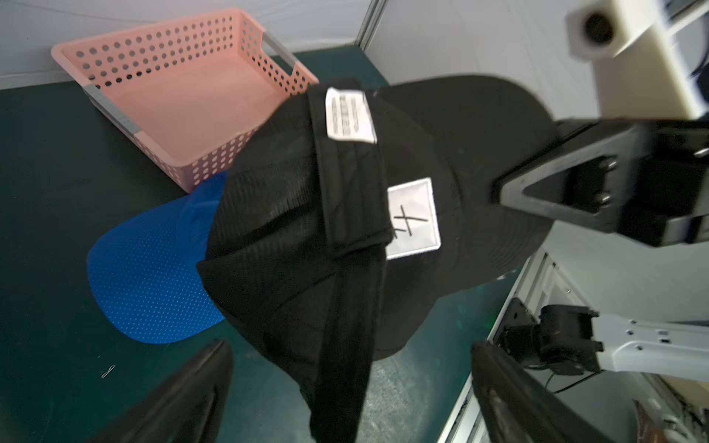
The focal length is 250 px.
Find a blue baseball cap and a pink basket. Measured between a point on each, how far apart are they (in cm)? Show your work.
Blue baseball cap: pixel (151, 297), depth ≈ 27.4 cm
Pink basket: pixel (185, 82), depth ≈ 43.2 cm
Gap across the image ≈ 30.9 cm
Depth gap = 43.2 - 27.4 = 15.8 cm
Distance = √(gap across the image² + depth gap²) = √(30.9² + 15.8²) = 34.7 cm
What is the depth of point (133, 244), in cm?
28.9
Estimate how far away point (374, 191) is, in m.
0.113
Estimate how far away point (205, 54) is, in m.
0.456
